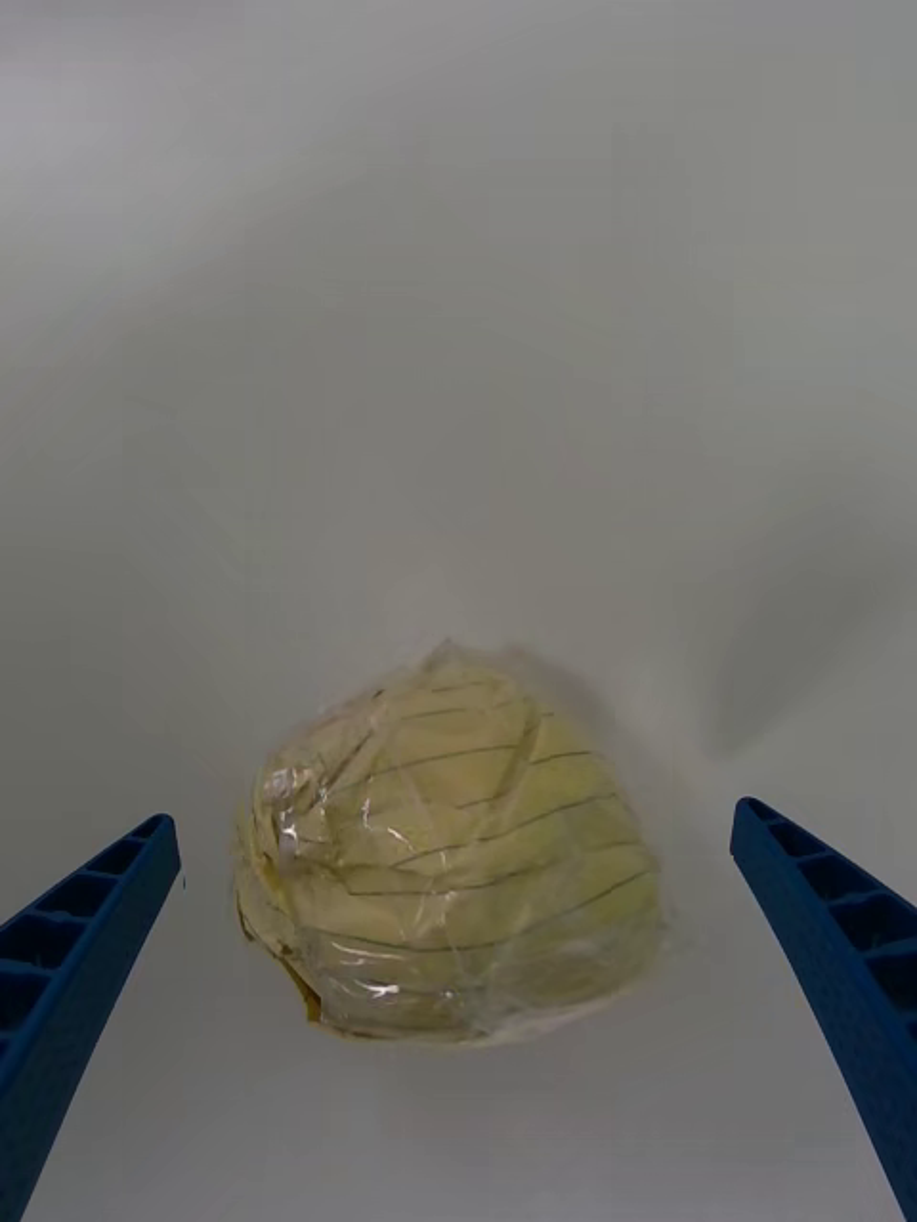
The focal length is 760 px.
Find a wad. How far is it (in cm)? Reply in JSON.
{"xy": [449, 858], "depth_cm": 10.2}
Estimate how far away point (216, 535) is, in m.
0.174
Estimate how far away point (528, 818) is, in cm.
10.6
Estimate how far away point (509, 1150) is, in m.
0.155
